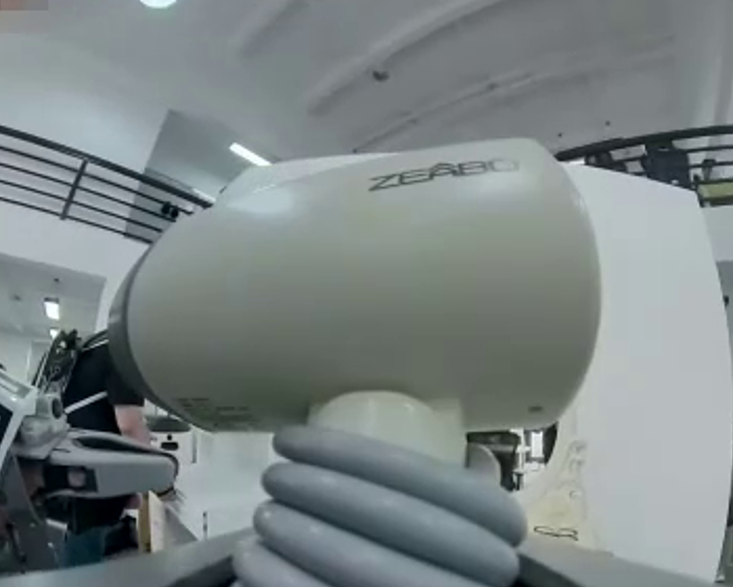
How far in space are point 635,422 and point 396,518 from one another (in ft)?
3.707

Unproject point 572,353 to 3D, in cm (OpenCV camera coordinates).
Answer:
(5.4, 1.3, 7.2)

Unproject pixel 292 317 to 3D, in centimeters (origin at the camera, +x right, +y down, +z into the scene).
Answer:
(-1.9, 0.6, 8.1)

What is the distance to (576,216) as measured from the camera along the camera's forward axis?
2.81 inches

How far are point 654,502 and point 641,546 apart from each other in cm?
14.7

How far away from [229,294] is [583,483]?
1155 millimetres

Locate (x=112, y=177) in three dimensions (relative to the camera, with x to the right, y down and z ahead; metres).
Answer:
(-3.026, -1.549, 3.280)

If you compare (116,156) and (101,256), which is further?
(116,156)

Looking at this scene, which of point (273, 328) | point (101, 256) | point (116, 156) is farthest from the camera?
point (116, 156)

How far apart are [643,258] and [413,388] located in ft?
4.099

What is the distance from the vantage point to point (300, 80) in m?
4.481

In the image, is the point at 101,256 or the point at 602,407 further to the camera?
the point at 101,256

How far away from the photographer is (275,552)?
0.055 meters

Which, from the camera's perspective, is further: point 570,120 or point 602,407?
point 570,120

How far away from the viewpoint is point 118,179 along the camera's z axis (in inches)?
131.82

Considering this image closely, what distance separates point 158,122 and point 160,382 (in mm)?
5409

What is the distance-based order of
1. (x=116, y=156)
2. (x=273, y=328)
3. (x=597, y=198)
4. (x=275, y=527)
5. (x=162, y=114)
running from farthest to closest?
1. (x=162, y=114)
2. (x=116, y=156)
3. (x=597, y=198)
4. (x=273, y=328)
5. (x=275, y=527)

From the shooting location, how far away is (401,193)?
0.083m

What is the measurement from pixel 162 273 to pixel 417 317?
0.085 m

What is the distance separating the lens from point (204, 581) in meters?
0.049

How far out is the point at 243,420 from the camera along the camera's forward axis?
9.7cm

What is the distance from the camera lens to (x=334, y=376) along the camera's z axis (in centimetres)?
8.2

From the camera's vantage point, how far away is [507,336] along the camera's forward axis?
72mm
